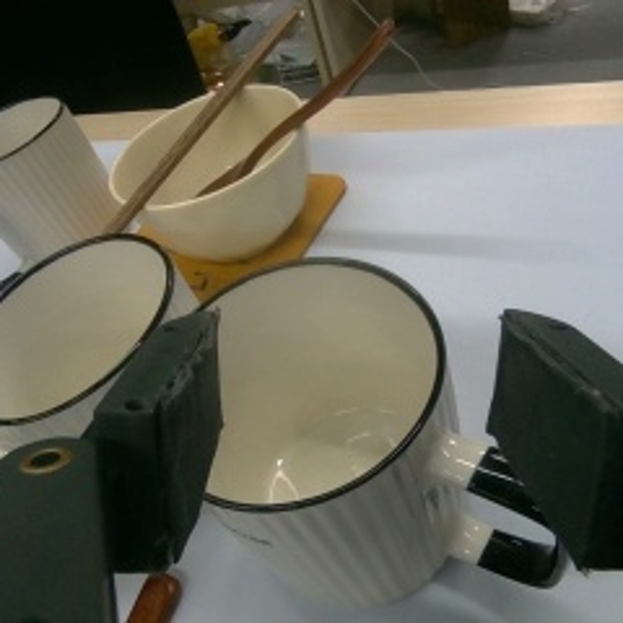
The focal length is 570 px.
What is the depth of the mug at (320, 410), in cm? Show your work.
True size ≈ 11.7 cm
Endpoints: (250, 278), (415, 587)
Size in the image = √((415 - 250)² + (587 - 278)²) = 350 px
Distance = focal length · true size / size in the image = 570 · 11.7 / 350 = 19.1 cm
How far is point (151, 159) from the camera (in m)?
0.362
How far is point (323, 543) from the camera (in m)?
0.147
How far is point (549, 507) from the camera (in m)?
0.083
